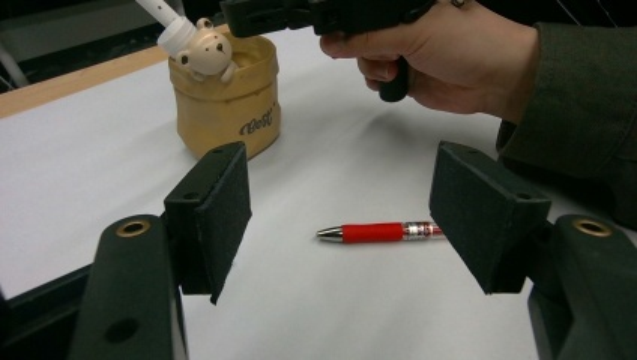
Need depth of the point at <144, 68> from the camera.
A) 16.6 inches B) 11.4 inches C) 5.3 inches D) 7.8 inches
A
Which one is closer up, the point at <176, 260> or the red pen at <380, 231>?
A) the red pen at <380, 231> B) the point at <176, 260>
B
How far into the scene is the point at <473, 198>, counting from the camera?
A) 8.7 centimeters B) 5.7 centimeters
A
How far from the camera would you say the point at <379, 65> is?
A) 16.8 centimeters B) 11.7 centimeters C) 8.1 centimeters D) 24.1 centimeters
D
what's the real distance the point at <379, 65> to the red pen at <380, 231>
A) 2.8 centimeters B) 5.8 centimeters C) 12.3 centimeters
C
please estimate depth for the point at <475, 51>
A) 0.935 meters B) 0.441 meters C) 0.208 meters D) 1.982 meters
C
